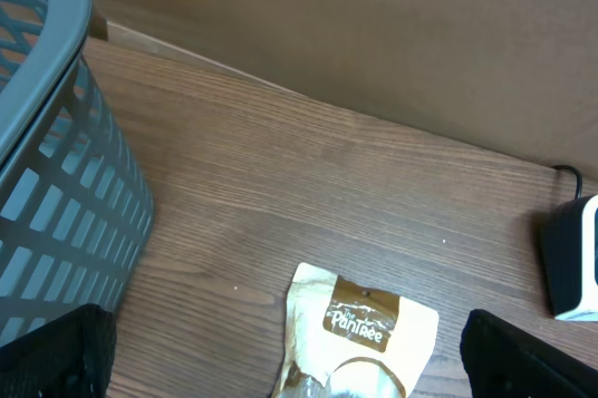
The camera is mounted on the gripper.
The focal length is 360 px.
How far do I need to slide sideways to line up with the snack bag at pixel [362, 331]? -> 0.077 m right
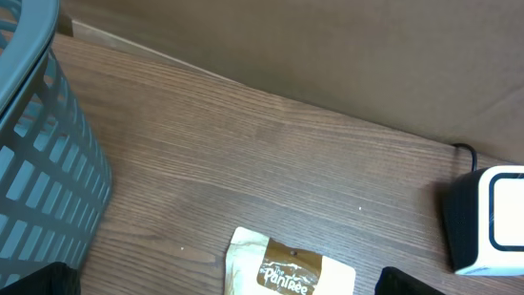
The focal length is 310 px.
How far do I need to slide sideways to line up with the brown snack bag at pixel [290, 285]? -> 0.076 m right
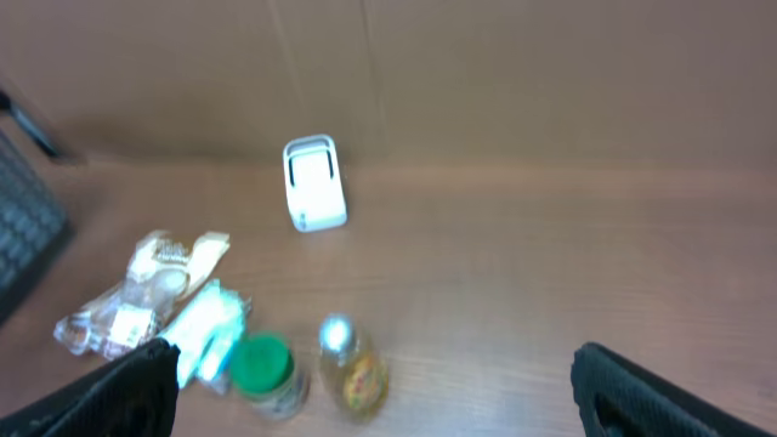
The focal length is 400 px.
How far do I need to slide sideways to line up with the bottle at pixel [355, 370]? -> 0.030 m left
